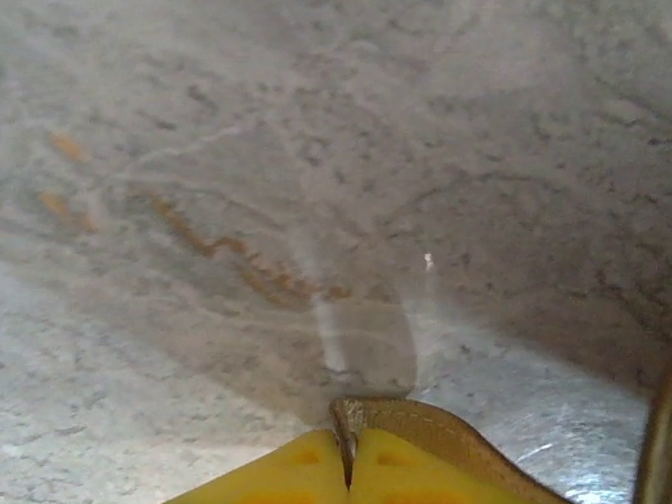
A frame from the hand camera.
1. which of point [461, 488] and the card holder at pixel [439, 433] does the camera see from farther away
the card holder at pixel [439, 433]
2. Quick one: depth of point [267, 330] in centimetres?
~8.5 centimetres
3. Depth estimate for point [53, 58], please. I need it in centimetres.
~6.4 centimetres
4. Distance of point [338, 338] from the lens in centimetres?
~8.7 centimetres
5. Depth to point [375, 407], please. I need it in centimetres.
~9.3 centimetres
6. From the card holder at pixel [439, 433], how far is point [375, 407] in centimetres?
~1.4 centimetres
